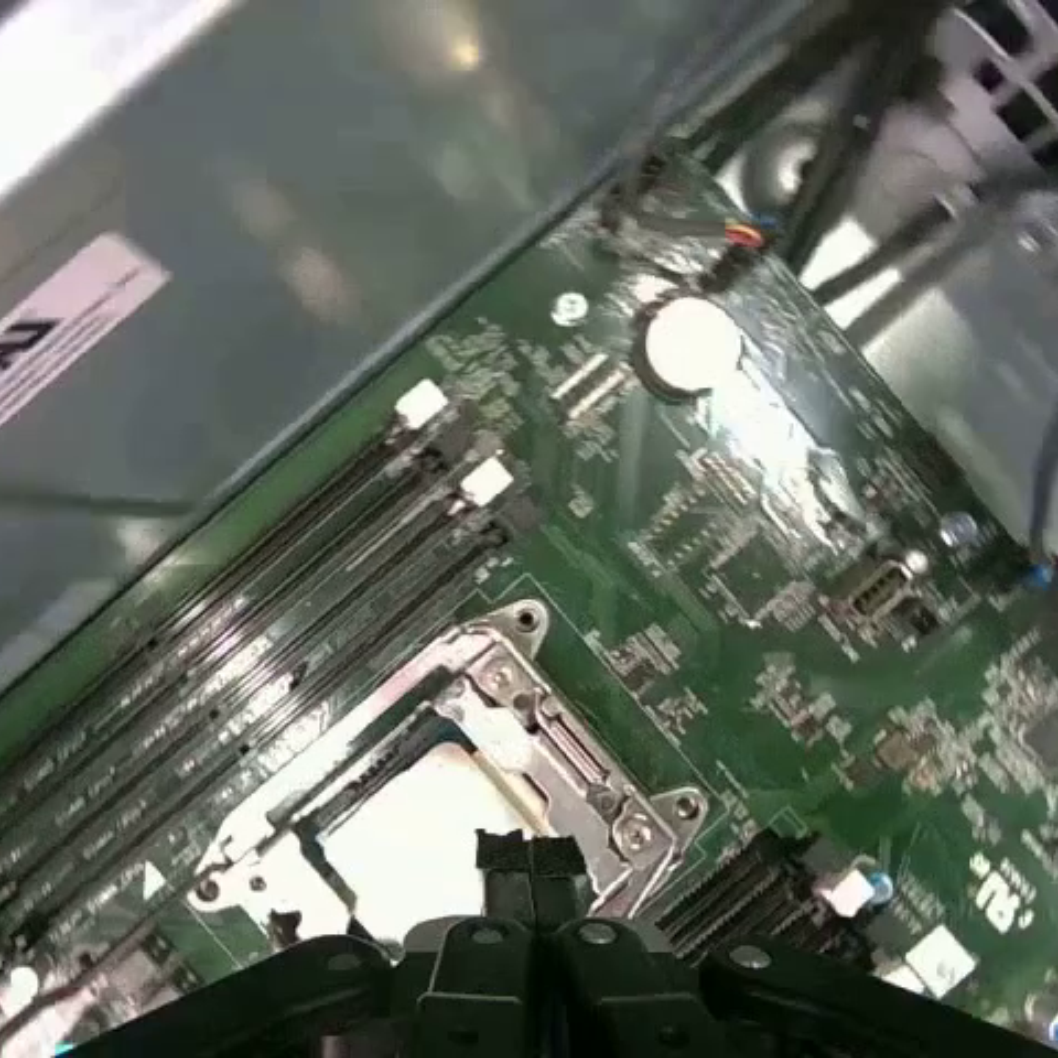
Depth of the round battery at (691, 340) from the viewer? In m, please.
I'd say 0.191 m.
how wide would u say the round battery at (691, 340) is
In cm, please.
About 2.3 cm, judging by the image.
